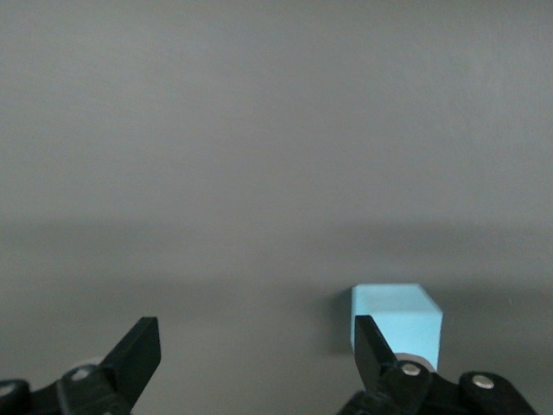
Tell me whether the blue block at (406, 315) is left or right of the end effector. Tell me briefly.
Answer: That's right.
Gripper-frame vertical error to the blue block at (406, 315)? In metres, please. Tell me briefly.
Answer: Move 0.029 m down.
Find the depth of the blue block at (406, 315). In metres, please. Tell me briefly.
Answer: 0.264 m from the camera.
